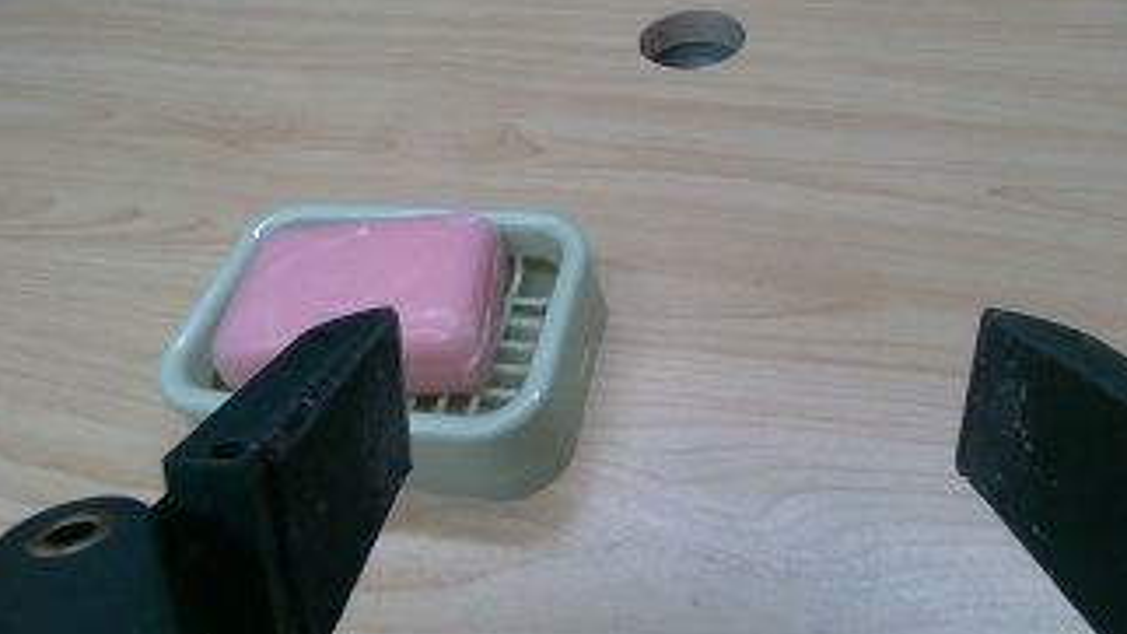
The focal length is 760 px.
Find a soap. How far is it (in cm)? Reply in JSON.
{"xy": [418, 264], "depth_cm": 21.8}
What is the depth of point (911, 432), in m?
0.218
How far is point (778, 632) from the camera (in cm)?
18.8
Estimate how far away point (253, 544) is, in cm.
6.6
